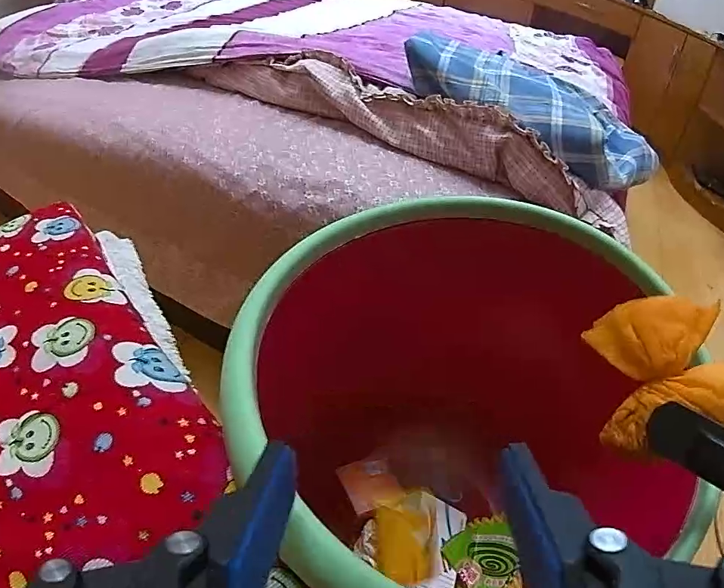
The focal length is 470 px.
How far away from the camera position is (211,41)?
2.539 feet

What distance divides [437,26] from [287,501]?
144.0cm

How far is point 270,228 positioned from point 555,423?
404 mm

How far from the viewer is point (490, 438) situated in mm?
381

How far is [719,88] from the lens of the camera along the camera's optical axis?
158.6 centimetres

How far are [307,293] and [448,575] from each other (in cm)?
21.7

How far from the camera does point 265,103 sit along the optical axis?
0.711 meters

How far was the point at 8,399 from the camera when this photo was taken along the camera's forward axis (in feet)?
0.565

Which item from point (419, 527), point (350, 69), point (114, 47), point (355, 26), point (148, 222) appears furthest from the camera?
point (355, 26)

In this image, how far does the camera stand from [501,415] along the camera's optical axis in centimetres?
35.8

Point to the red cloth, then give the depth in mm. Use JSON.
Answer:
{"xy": [30, 362], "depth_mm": 189}

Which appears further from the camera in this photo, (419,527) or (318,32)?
(318,32)

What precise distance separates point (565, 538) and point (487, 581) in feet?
0.854

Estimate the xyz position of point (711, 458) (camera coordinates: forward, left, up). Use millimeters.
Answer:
(106, -107, -49)

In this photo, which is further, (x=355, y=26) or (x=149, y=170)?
(x=355, y=26)

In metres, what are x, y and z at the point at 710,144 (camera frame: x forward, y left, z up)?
(1.738, -1.692, 0.791)

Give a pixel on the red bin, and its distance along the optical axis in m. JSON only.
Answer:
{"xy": [409, 210], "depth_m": 0.266}

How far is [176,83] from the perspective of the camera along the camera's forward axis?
0.801 metres

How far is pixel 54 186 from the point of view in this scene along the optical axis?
81.9 centimetres
